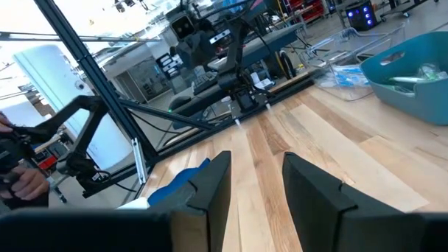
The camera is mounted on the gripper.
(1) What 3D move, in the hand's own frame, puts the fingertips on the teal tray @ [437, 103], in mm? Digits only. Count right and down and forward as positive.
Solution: [259, 35, 210]
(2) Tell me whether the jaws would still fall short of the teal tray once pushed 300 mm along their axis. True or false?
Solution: false
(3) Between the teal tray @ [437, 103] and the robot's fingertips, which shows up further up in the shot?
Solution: the teal tray @ [437, 103]
